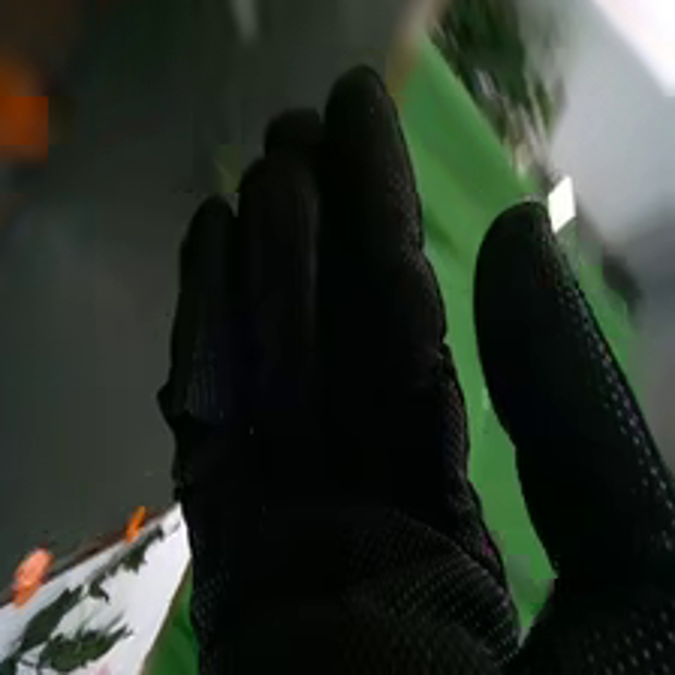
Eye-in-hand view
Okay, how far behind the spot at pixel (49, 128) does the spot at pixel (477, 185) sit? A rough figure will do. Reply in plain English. Roughly 123cm farther from the camera.
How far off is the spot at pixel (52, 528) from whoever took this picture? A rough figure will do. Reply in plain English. The camera is 17cm from the spot at pixel (52, 528).
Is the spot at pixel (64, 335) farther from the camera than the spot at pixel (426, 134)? no
